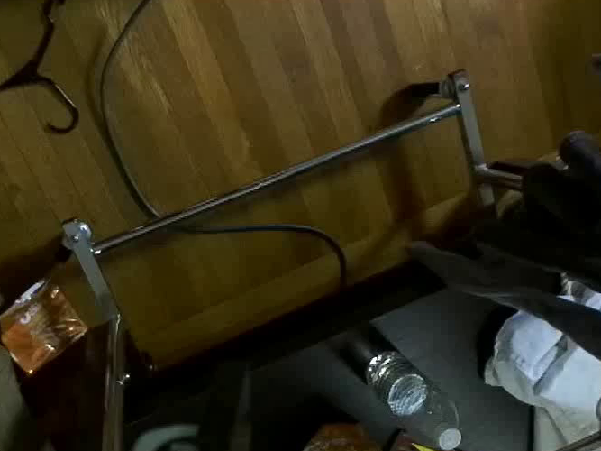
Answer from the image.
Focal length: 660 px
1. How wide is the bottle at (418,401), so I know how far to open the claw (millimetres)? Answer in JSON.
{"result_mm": 64}
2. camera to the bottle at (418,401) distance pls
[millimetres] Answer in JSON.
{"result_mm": 834}
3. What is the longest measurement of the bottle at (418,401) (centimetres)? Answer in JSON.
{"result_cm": 15.5}
